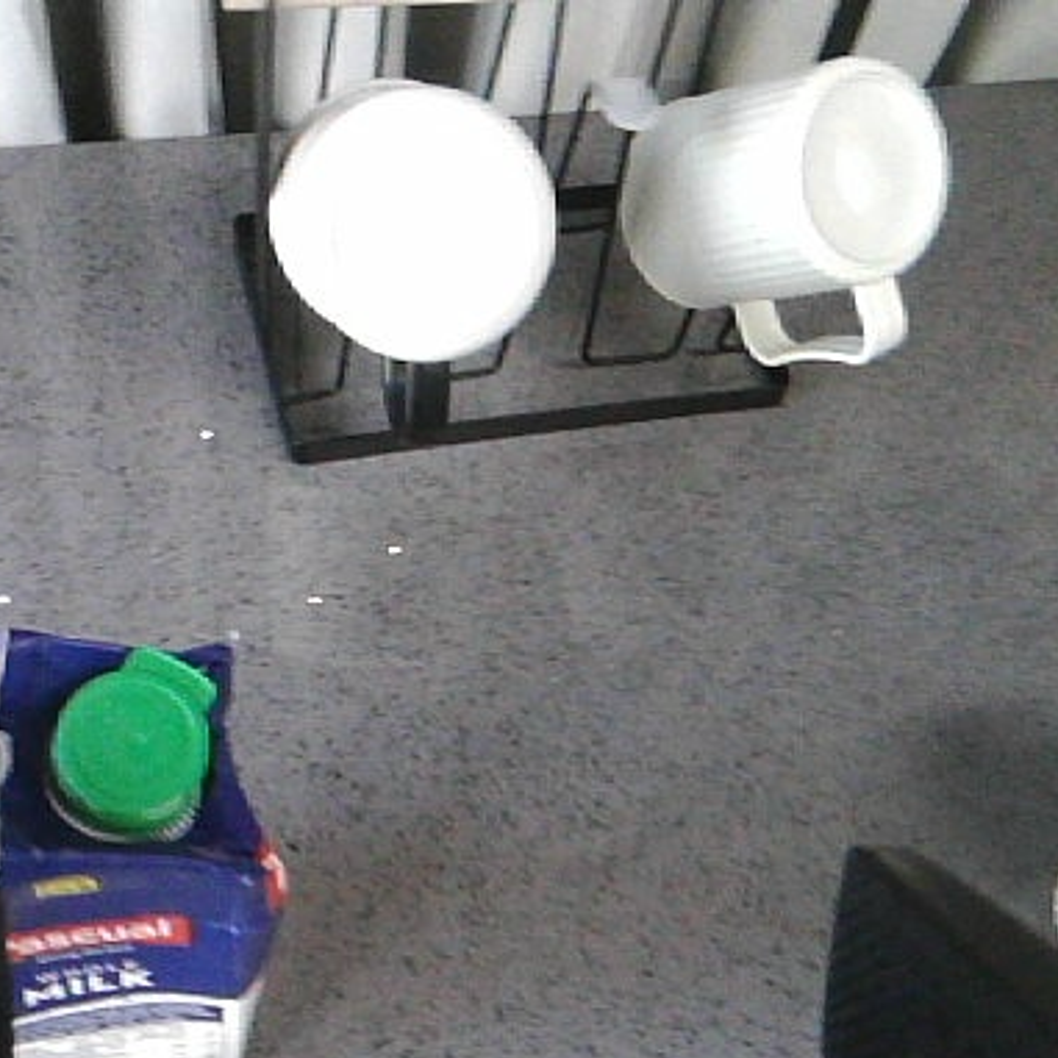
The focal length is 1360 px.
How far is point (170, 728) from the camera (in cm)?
28.8
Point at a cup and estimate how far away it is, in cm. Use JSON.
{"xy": [795, 187], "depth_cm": 47.2}
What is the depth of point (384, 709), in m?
0.519
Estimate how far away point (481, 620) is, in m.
0.546
